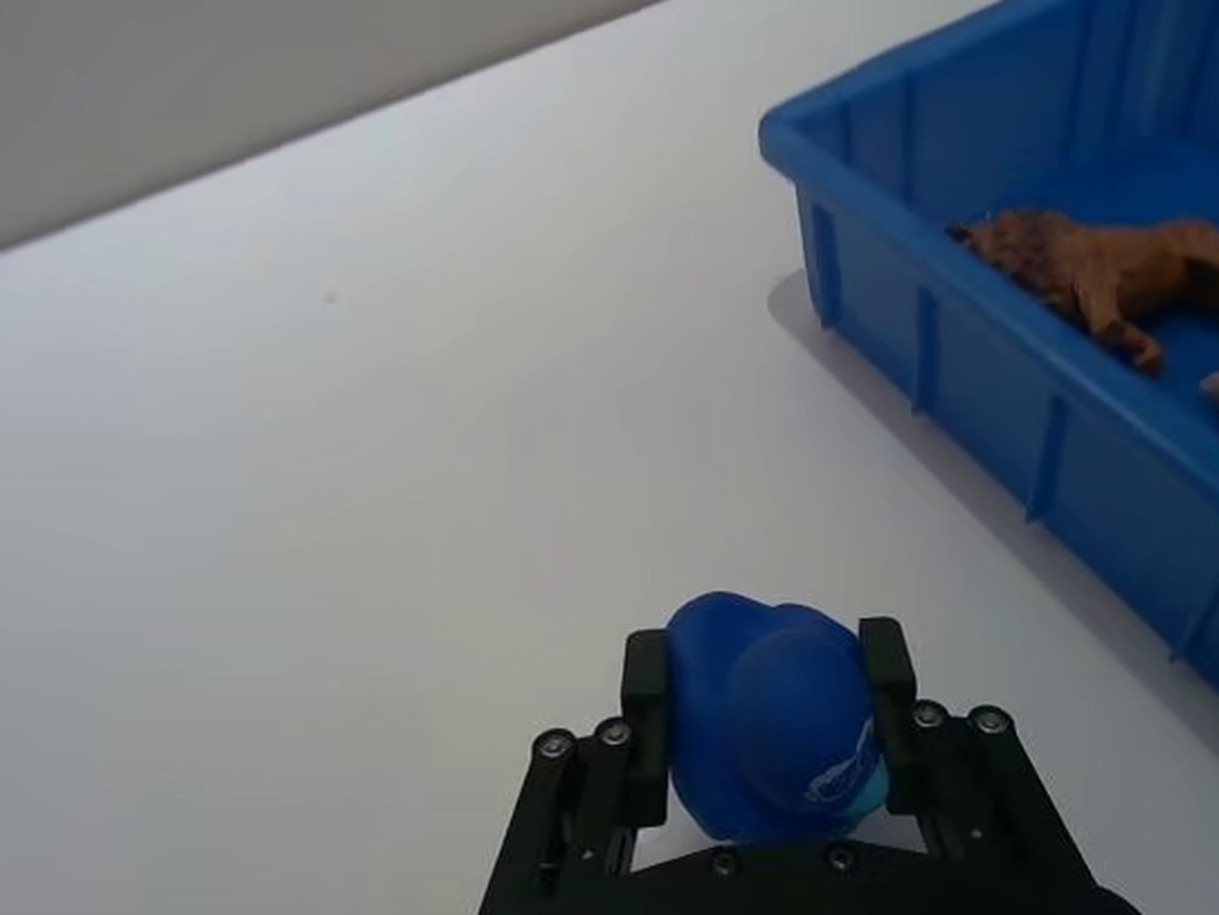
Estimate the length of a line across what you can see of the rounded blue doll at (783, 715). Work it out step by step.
True span ≈ 3.5 cm
Edge pixels: (671, 720), (876, 712)
Span in pixels = √((876 − 671)² + (720 − 712)²) = 205 px
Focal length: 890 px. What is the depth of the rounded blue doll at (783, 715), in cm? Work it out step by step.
Distance from the camera = focal length × true span ÷ span in pixels = 890 × 3.5 ÷ 205 = 15.2 cm
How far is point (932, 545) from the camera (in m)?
0.220
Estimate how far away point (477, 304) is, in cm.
30.9
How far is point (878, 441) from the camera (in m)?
0.244
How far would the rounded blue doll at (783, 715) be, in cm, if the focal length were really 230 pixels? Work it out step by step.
Distance from the camera = focal length × true span ÷ span in pixels = 230 × 3.5 ÷ 205 = 3.9 cm
